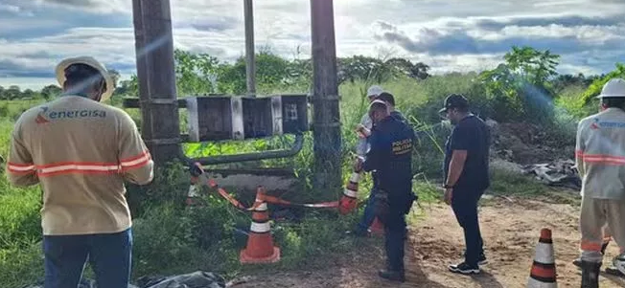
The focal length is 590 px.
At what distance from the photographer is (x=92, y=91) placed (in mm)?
3446

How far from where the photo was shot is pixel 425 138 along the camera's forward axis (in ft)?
42.6

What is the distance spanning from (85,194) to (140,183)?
0.30 m

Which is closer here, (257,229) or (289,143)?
(257,229)

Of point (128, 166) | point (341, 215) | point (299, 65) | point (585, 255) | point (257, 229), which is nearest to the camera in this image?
point (128, 166)

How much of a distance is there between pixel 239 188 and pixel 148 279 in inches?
88.7

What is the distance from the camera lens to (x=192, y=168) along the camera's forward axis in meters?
6.60

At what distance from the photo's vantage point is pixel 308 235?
6.20 meters

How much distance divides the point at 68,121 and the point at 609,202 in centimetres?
401

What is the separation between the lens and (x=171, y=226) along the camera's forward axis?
595cm

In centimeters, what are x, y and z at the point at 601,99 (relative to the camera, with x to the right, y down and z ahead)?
(240, -37, 485)

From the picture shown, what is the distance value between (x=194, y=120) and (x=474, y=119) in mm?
3129

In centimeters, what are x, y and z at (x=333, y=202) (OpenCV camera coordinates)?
(25, 71, 717)

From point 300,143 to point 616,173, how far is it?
3962 millimetres

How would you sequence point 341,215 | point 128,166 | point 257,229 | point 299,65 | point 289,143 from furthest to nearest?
point 299,65 > point 289,143 > point 341,215 > point 257,229 > point 128,166

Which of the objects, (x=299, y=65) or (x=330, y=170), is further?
(x=299, y=65)

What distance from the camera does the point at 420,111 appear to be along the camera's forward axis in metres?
14.8

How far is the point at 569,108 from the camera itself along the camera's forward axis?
17.0 metres

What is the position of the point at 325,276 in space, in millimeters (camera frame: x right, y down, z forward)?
(118, 1209, 5363)

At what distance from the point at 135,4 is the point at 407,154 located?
3563 mm

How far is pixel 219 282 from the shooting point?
5003mm

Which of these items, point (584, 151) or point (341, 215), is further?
point (341, 215)

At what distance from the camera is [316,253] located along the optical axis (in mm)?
5920
